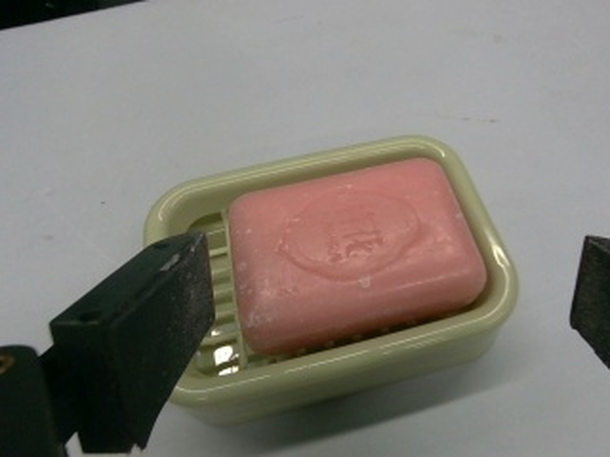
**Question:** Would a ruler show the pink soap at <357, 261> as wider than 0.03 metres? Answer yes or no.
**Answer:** Yes.

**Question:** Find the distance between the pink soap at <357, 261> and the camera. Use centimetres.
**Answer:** Looks like 12.7 centimetres.

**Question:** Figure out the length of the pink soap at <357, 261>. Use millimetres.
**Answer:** I'd say 75 millimetres.

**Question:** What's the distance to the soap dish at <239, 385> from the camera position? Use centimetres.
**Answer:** The soap dish at <239, 385> sits about 12.1 centimetres away.

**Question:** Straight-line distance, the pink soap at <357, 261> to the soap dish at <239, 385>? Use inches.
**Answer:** Estimated: 2.0 inches.

